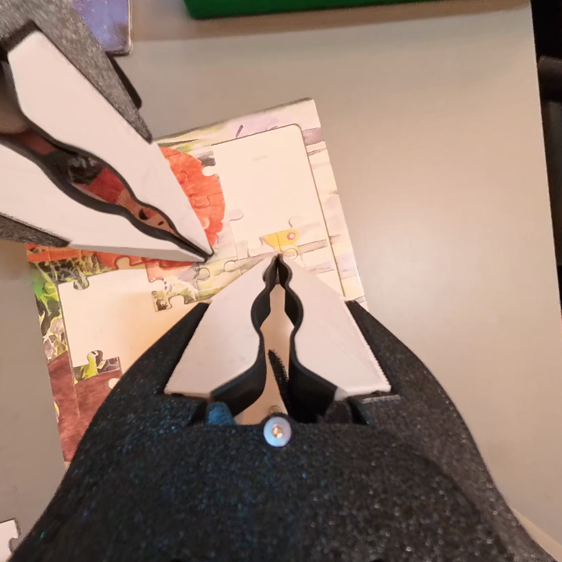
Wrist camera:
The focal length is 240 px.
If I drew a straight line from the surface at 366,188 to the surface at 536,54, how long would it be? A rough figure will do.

0.15 m

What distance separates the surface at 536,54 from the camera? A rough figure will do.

0.16 m

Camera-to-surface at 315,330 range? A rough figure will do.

0.08 m

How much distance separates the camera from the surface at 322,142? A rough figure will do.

0.16 m

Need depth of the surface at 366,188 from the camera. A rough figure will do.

0.16 m

